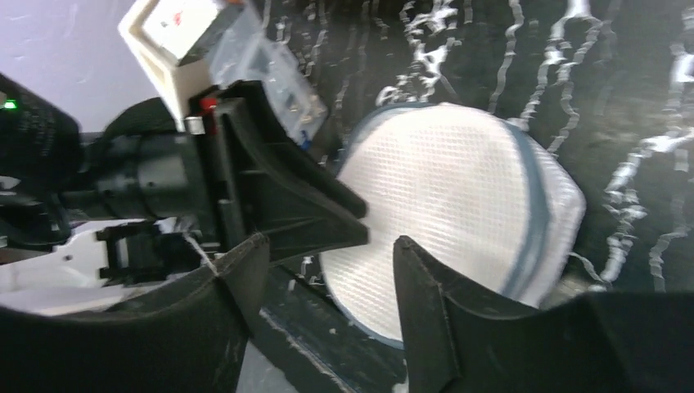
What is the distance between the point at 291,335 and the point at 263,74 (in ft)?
0.994

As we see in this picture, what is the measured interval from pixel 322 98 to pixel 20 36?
21.40 inches

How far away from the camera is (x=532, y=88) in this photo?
23.6 centimetres

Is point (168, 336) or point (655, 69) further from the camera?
point (655, 69)

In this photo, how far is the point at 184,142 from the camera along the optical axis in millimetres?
179

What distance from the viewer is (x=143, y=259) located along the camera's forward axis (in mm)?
454

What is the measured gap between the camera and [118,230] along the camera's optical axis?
0.446 meters

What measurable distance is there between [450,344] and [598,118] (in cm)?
20.2

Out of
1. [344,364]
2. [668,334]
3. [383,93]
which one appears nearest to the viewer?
[668,334]

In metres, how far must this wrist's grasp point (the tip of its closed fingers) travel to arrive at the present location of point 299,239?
0.080

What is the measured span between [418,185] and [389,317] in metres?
0.090

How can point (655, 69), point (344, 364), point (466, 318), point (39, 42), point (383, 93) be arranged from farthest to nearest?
point (39, 42), point (344, 364), point (383, 93), point (655, 69), point (466, 318)

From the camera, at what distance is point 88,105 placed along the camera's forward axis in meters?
0.638

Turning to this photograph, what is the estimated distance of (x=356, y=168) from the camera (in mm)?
273

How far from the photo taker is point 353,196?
0.257 metres

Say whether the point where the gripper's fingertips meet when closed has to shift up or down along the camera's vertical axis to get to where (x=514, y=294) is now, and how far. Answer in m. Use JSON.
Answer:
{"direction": "down", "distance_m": 0.035}

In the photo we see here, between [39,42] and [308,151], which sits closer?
[308,151]

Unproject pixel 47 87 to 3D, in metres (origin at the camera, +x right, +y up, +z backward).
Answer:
(-0.507, 0.191, -0.593)

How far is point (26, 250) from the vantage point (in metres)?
0.209

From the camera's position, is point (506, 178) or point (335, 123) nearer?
point (506, 178)

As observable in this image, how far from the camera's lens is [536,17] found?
23.3 centimetres

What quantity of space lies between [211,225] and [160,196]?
33 mm

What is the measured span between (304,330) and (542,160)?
306 mm

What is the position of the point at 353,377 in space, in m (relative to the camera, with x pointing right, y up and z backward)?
(0.006, -0.175, -0.349)

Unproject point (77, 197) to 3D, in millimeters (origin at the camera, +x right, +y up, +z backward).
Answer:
(-154, 1, -200)

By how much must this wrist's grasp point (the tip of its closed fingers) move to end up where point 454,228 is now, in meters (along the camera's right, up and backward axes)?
(0.075, 0.000, -0.074)

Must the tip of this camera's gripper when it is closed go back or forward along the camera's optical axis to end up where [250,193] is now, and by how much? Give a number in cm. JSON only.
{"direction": "forward", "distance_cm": 5.6}
